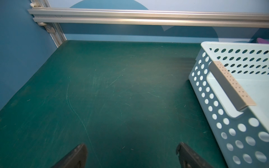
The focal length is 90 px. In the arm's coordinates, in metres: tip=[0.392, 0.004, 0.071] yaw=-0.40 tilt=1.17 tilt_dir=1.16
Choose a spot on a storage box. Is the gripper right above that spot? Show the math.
Storage box: at (218, 116)
Where the gripper would land: (132, 152)
Offset right in the image ~ 0.132 m
Offset up in the image ~ 0.039 m
Image right, in the arm's axes = (cos(yaw), sin(yaw)) = (cos(-0.40), sin(-0.40)) = (0.921, -0.389)
Image up, in the arm's axes = (-sin(yaw), cos(yaw)) = (0.389, 0.921)
Move = offset right * image right + offset up * image up = 0.132 * (0.921, -0.389) + 0.039 * (0.389, 0.921) = (0.137, -0.015) m
Goal = tip + move = (0.392, 0.004) + (0.137, -0.015) = (0.529, -0.011) m
Distance to move = sqrt(0.137**2 + (-0.015)**2) = 0.138 m
Lined up (within 0.02 m)? 0.138 >= 0.02, so no
